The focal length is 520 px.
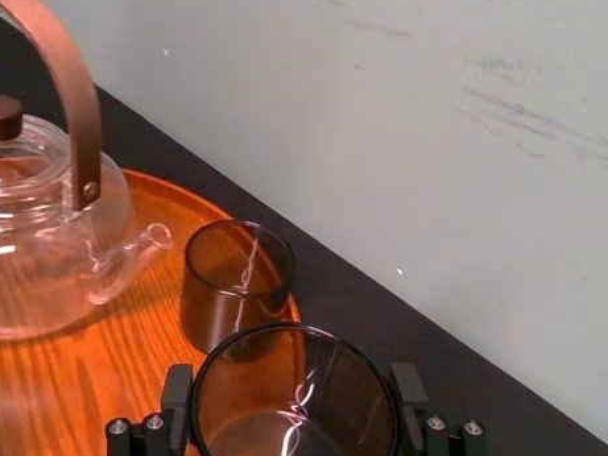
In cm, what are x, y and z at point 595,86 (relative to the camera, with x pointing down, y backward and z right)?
(-7.4, -27.8, 15.2)

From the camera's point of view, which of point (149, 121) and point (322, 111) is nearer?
point (322, 111)

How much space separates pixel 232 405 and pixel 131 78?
0.45 m

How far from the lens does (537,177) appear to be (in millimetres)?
314

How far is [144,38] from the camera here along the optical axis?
51.3cm

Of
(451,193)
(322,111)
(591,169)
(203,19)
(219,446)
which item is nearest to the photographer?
(219,446)

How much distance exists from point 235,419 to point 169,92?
400 mm

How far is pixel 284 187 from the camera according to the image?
0.45 metres

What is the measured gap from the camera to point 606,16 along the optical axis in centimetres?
26.4

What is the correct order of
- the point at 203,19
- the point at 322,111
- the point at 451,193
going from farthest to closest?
the point at 203,19
the point at 322,111
the point at 451,193

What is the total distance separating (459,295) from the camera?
377 millimetres

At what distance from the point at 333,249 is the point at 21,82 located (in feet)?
1.30

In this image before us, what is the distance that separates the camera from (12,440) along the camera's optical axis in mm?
248

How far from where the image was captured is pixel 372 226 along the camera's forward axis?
1.333 feet

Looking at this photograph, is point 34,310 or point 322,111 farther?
point 322,111

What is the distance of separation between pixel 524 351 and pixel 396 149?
0.16 m

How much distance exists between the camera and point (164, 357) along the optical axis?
0.31 meters

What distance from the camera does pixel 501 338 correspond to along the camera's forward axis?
366 millimetres

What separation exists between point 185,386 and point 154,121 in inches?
17.14

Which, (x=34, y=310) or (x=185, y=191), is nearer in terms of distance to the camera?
(x=34, y=310)

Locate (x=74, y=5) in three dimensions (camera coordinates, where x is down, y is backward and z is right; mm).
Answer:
(-254, -574, -262)

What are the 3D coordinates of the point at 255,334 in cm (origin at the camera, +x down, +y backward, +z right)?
(3.8, -18.5, -1.8)

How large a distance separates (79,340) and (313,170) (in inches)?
8.66
